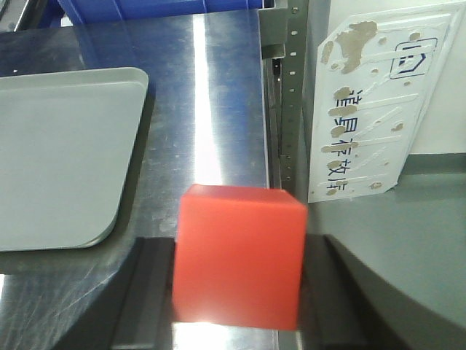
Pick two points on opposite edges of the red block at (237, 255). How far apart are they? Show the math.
Real size ≈ 3.3 cm
Endpoints: (175, 250), (302, 261)
Size in pixels = √((302 − 175)² + (261 − 250)²) = 127 px
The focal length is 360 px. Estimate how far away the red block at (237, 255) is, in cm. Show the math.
Depth = focal length × real size ÷ size in pixels = 360 × 3.3 ÷ 127 = 9.4 cm
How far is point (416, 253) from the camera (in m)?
1.059
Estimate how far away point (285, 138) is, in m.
0.937
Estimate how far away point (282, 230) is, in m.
0.094
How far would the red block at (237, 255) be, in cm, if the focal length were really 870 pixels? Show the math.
Depth = focal length × real size ÷ size in pixels = 870 × 3.3 ÷ 127 = 22.6 cm
